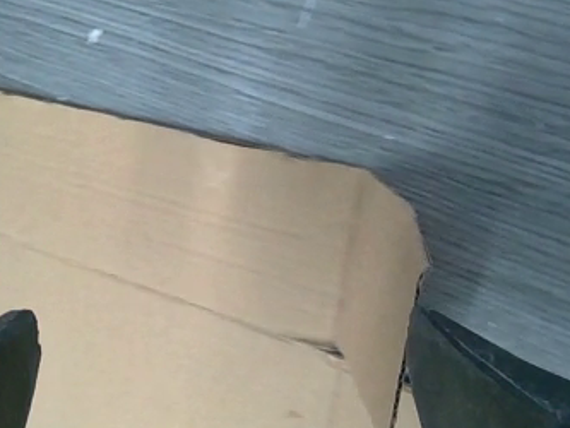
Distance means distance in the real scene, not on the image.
est. distance the point at (62, 221) to the point at (206, 31) ... 9.6cm
the point at (348, 322) depth estimate ... 21.1cm
the point at (314, 358) vs the point at (17, 415) nearer ... the point at (17, 415)
the point at (206, 31)/the point at (62, 221) farther from lens ... the point at (62, 221)
depth reading for the point at (327, 89) ... 20.2cm
